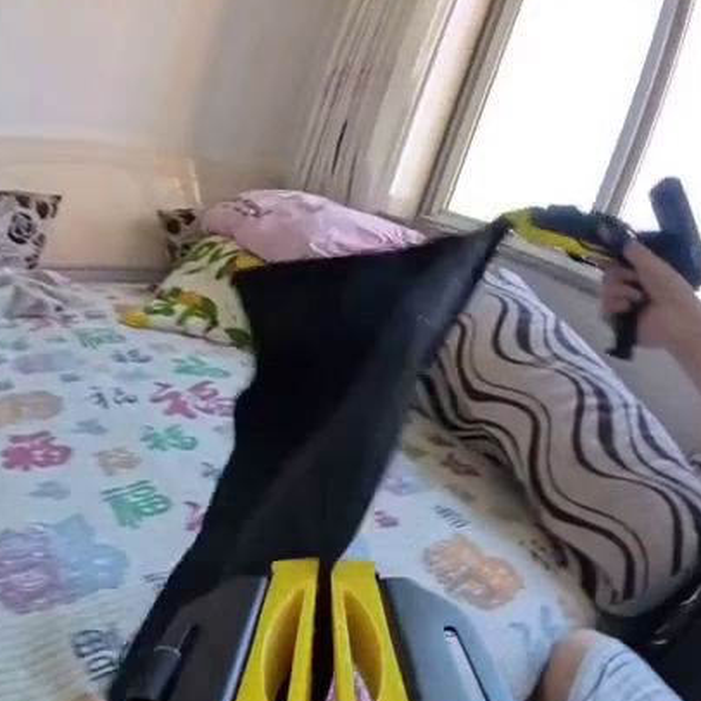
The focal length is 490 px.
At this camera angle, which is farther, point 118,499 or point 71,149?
point 71,149

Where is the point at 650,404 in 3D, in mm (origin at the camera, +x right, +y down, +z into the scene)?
(960, 100, 1426)

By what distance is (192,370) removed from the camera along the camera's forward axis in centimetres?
141.6

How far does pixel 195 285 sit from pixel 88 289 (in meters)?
0.562

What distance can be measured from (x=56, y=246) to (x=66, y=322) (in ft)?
2.586

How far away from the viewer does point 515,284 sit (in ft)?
5.321

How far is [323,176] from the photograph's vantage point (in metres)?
2.597

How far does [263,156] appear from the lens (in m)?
2.905

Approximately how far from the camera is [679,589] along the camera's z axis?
2.632 ft

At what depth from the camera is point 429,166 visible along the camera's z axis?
8.185ft

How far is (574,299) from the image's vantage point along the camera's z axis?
173.5 cm

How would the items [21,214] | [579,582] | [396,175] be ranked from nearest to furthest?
[579,582] → [21,214] → [396,175]

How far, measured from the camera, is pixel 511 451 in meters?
1.168

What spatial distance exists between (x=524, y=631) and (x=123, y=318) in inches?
64.53

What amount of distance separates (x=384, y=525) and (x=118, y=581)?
1.689 ft

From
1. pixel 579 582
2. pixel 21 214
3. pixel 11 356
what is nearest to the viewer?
pixel 579 582

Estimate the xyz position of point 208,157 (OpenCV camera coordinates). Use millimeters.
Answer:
(-762, -1136, 2719)

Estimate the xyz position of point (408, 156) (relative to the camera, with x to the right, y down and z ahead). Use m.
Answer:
(0.275, -0.961, 2.384)

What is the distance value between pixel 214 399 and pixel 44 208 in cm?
149.3

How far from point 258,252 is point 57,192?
42.77 inches

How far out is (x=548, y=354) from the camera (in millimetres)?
1288

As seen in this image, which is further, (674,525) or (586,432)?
(586,432)

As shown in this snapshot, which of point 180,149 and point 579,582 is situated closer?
point 579,582
